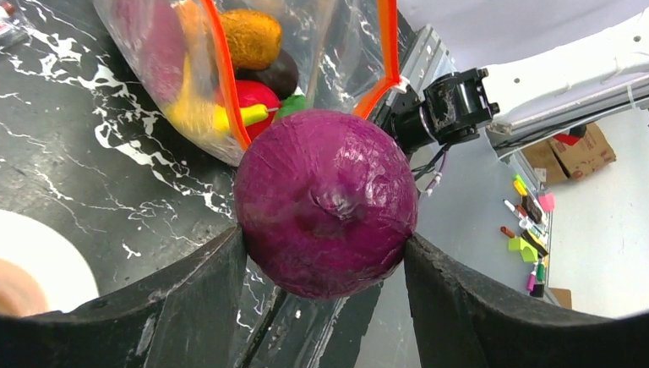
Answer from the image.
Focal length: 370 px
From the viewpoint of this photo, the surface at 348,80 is 514 millimeters away.
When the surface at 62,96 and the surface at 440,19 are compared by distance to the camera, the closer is the surface at 62,96.
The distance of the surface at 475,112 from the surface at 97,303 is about 450 millimeters.
